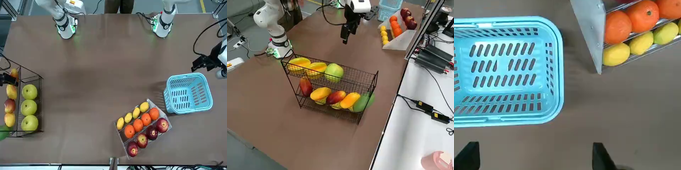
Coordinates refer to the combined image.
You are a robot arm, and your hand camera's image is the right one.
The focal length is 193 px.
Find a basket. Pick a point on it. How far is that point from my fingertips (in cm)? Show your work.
Where the fingertips would meet: at (537, 145), depth ≈ 15.6 cm
Basket: at (559, 68), depth ≈ 41.6 cm
Ahead = object depth - fingertip depth = 41.6 - 15.6 = 26.0 cm
Right of the fingertips ≈ 3.4 cm
Down from the fingertips ≈ -8.3 cm
Distance = √(ahead² + right² + down²) = √(26.0² + 3.4² + (-8.3)²) = 27.5 cm
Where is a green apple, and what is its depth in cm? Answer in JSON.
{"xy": [665, 32], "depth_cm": 54.1}
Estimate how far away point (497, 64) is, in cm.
58.3
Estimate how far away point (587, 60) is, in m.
0.59
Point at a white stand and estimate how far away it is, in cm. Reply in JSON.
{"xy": [588, 26], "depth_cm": 49.3}
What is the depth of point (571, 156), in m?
0.65
